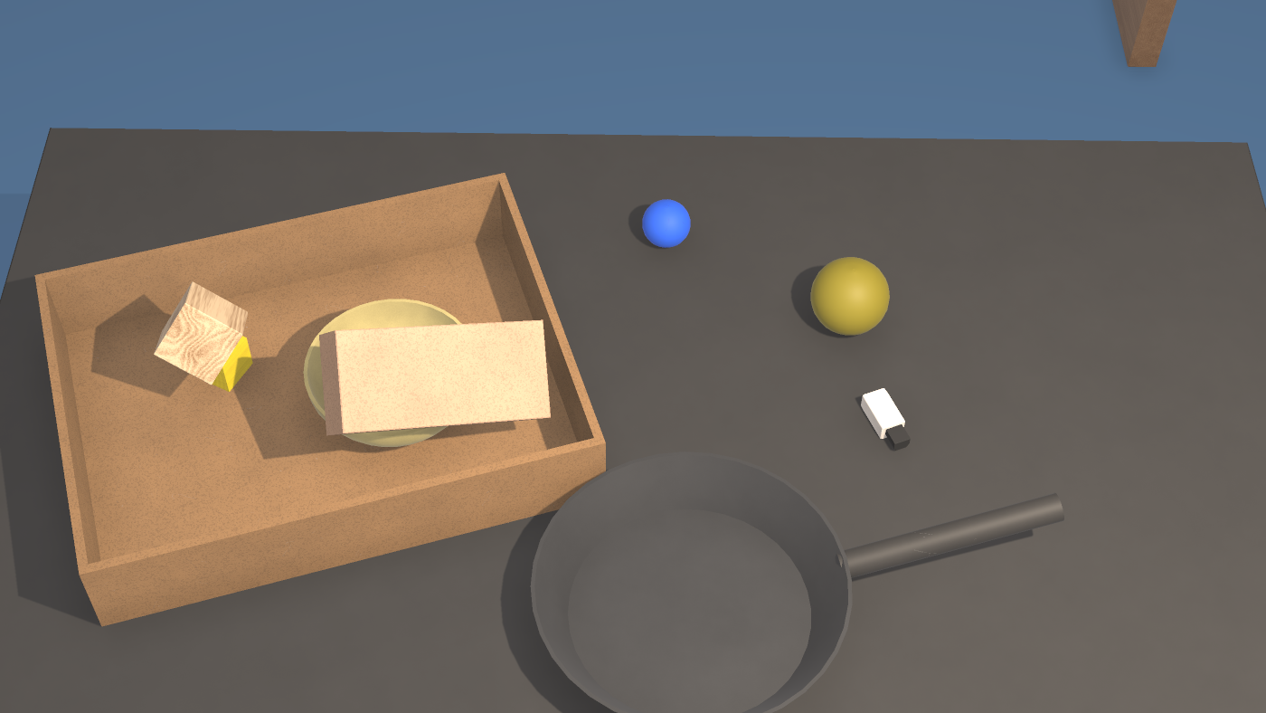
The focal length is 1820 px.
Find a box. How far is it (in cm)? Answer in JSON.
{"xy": [433, 375], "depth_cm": 139.3}
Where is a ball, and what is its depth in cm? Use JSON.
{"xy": [666, 223], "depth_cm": 159.2}
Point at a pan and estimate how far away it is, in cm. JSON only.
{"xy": [713, 583], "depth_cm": 140.7}
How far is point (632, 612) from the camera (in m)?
1.39
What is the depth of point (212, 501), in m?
1.45
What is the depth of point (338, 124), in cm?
295.3
